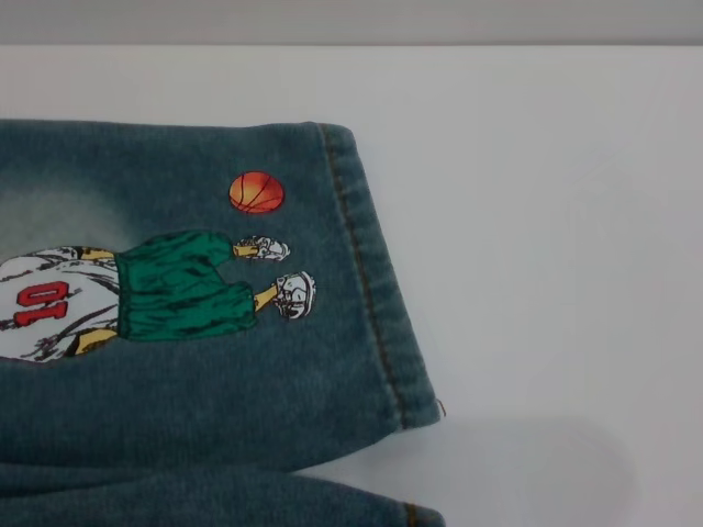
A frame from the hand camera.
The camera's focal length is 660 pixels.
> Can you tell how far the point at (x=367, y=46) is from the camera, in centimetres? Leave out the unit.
43.3
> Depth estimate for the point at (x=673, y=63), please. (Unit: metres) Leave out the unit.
0.448
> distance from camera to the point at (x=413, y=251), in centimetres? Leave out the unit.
32.6
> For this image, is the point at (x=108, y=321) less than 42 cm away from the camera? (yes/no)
yes
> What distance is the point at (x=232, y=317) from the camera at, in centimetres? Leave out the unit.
29.1
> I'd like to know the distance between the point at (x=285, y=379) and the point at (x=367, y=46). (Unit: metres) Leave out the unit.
0.249
